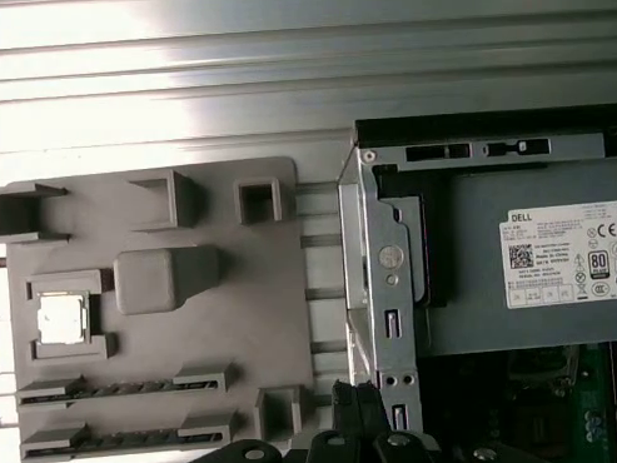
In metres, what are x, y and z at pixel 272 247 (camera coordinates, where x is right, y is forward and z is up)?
(-0.027, 0.367, -0.011)

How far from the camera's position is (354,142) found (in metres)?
0.207

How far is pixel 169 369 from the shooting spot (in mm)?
367

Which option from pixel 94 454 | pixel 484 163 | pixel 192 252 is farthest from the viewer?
pixel 94 454

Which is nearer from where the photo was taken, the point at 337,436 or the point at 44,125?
the point at 337,436

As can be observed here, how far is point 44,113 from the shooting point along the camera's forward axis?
37.9cm

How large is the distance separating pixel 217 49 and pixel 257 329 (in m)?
0.214

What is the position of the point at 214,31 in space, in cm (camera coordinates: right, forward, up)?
(-7.2, 37.6, 15.3)

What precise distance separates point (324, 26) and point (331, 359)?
252 mm

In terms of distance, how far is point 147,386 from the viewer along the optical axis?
14.14 inches

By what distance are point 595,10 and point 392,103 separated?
0.567ft

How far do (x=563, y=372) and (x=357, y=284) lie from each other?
156 mm

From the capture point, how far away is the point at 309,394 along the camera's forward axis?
0.366 metres

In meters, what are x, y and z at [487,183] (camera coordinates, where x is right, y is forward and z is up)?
(0.078, 0.213, 0.021)

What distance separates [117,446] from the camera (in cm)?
34.9

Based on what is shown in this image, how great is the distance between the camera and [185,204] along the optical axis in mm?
351

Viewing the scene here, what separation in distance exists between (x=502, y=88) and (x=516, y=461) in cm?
32.7

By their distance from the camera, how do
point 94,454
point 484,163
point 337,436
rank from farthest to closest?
point 94,454
point 484,163
point 337,436

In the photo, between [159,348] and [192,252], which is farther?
[159,348]

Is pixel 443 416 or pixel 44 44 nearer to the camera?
pixel 443 416

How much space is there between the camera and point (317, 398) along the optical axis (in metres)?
0.369

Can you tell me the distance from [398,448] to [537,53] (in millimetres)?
355

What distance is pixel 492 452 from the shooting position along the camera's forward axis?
10.6cm
